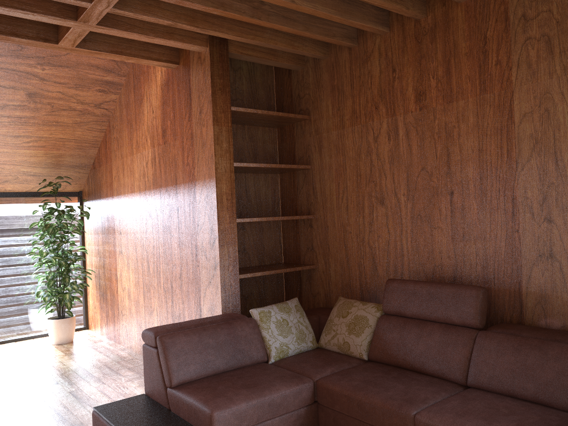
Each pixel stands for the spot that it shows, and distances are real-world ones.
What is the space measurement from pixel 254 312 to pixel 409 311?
3.05 ft

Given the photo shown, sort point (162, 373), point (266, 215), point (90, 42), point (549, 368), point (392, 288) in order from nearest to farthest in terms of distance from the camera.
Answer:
point (549, 368) < point (162, 373) < point (392, 288) < point (90, 42) < point (266, 215)

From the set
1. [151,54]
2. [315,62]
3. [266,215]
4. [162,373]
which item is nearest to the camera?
[162,373]

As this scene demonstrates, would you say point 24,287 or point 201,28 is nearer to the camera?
point 201,28

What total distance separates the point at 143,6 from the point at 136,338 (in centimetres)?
290

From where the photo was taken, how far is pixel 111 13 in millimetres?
2844

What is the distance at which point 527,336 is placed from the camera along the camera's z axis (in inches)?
90.2

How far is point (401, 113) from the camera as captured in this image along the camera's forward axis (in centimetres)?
306

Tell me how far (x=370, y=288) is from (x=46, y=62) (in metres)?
3.10

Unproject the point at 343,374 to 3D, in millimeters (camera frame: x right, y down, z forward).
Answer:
(272, 835, 2593)

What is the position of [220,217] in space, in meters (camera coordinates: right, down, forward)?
(-0.47, 0.01, 3.23)

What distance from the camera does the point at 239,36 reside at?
3.08 m

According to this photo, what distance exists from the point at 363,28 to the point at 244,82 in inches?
46.6

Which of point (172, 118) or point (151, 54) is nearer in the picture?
point (151, 54)

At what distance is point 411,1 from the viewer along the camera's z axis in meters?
2.81

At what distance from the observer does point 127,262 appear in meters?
4.52

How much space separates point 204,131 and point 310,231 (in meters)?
1.11

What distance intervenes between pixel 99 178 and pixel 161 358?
2998mm

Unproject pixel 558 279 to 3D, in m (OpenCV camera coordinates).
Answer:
(1.28, 0.31, 2.37)

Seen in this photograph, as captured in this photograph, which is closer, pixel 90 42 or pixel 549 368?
pixel 549 368

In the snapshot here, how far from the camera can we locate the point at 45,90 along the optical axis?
417cm

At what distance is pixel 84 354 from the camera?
14.7 feet

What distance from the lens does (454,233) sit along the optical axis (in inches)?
110
